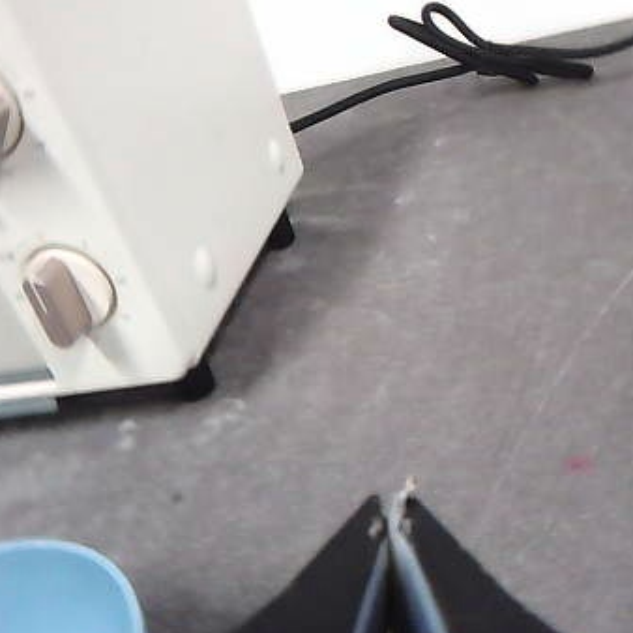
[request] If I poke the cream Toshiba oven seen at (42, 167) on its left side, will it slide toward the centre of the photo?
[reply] yes
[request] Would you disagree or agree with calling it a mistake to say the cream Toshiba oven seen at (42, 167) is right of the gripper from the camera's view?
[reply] agree
